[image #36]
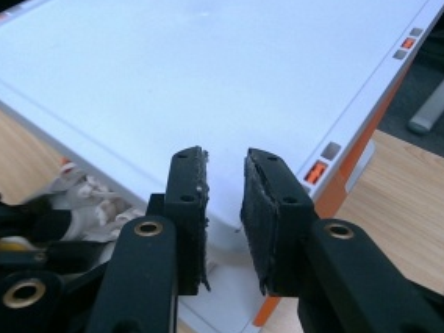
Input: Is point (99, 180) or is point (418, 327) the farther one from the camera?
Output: point (99, 180)
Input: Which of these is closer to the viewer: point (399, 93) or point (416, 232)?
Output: point (416, 232)
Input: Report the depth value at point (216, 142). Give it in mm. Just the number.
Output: 147
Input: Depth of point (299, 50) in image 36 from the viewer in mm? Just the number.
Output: 191
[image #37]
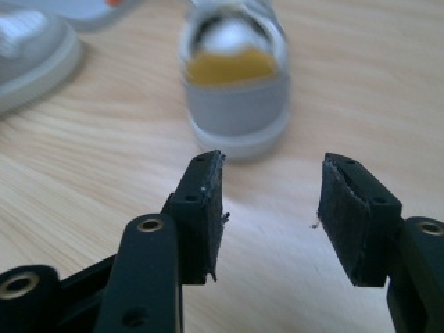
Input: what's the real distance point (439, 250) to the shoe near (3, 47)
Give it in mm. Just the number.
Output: 254
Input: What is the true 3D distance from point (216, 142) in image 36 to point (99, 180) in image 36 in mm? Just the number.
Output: 53
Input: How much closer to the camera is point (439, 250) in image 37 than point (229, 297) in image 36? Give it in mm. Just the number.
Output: 203
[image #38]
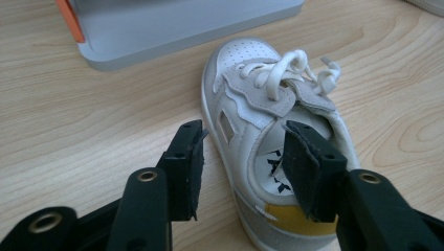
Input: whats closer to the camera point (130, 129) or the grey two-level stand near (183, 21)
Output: point (130, 129)
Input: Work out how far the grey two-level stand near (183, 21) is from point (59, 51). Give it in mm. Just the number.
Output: 119
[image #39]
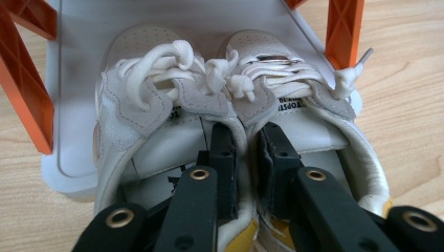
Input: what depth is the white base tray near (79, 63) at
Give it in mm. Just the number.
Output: 187
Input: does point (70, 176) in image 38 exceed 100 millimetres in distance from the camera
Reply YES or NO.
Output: YES
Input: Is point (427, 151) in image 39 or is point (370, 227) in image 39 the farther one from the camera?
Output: point (427, 151) in image 39
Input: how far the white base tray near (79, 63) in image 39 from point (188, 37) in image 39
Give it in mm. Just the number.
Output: 94
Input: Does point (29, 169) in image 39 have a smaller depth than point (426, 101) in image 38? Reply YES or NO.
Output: YES
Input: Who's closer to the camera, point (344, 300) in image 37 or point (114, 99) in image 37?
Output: point (344, 300) in image 37
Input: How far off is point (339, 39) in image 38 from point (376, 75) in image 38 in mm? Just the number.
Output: 56
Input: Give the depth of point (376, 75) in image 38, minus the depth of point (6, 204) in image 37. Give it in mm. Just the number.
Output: 38
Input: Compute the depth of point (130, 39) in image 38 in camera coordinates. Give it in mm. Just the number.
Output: 210
